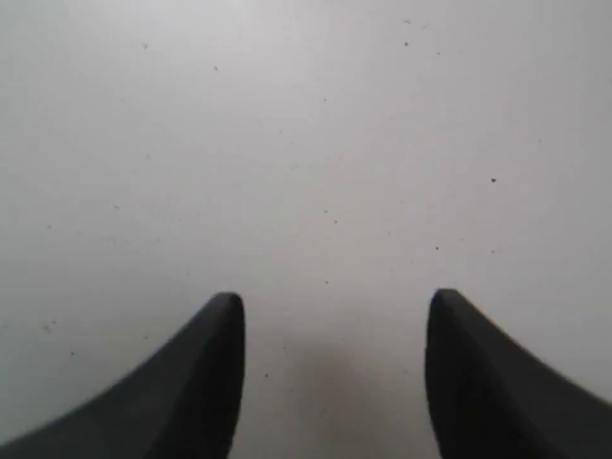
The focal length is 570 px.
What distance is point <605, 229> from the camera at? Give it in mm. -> 211
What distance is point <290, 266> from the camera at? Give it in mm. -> 202
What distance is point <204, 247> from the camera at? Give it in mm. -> 197
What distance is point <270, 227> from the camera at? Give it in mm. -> 198
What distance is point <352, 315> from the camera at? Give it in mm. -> 208
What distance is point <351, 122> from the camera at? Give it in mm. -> 193
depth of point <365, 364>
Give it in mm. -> 212
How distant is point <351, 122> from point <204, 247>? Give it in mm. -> 66
